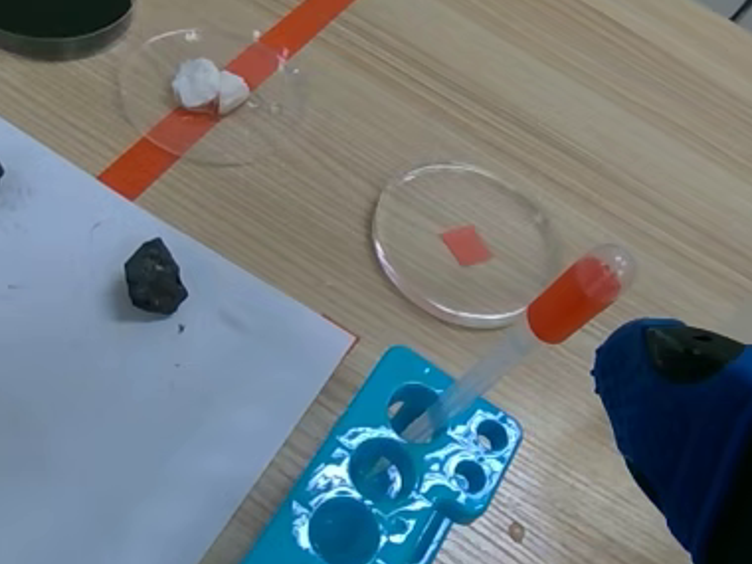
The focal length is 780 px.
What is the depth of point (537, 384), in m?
0.34
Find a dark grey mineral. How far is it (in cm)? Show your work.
Pixel: (153, 274)
Opposite edges: (137, 249), (169, 313)
Span in the image = √((169 − 137)² + (313 − 249)²) = 72 px
Real span ≈ 2.8 cm
Depth = focal length × real span ÷ span in the image = 780 × 2.8 ÷ 72 = 30.3 cm
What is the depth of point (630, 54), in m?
0.48
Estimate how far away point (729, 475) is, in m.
0.09
